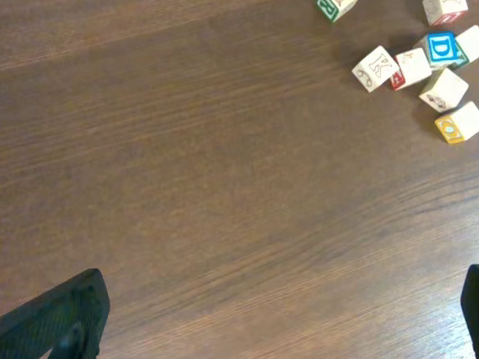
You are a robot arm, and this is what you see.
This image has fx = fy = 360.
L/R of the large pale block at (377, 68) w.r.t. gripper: Right.
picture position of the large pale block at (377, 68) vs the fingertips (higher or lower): Higher.
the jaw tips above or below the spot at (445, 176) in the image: Below.
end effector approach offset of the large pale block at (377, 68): 29 centimeters.
